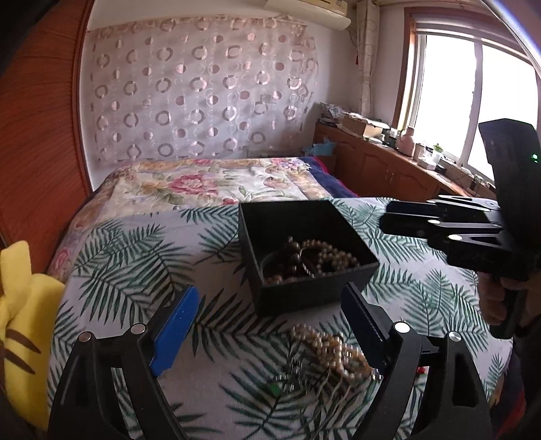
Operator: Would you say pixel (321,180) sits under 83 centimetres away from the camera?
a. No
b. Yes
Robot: a. No
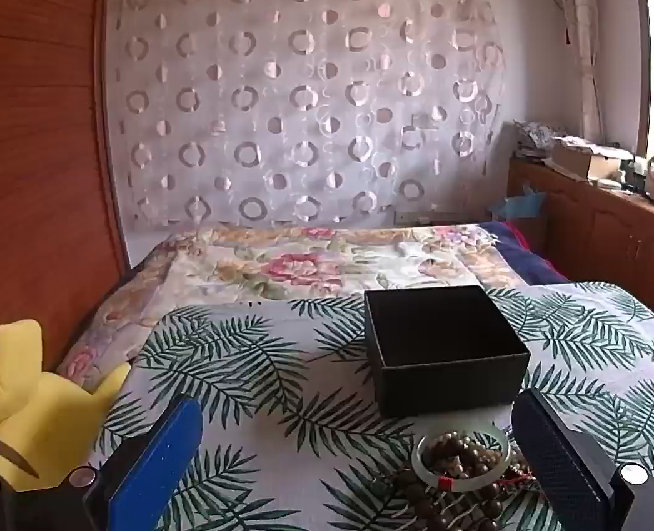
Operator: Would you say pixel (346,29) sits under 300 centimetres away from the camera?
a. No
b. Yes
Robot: b. Yes
